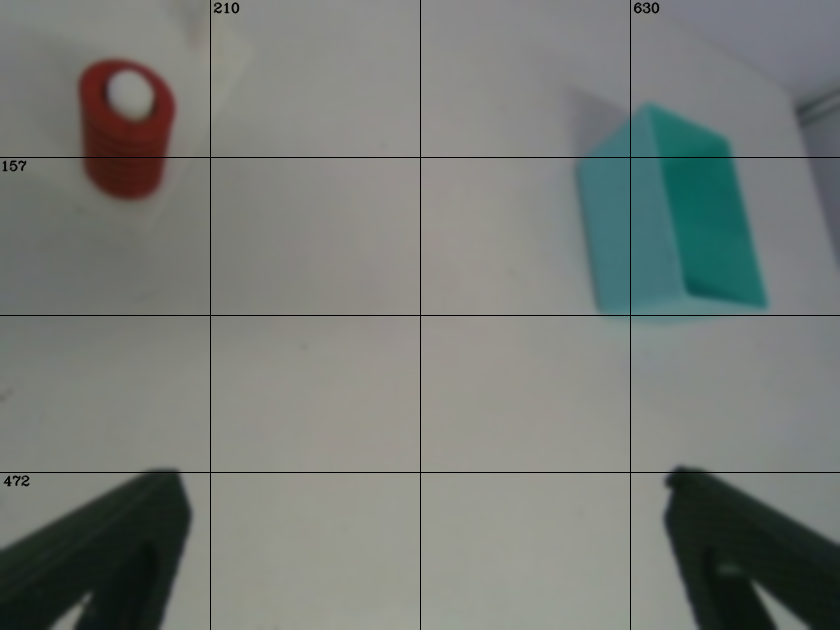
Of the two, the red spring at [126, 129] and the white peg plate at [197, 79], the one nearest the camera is the red spring.
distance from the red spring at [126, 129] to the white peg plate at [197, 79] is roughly 4 inches
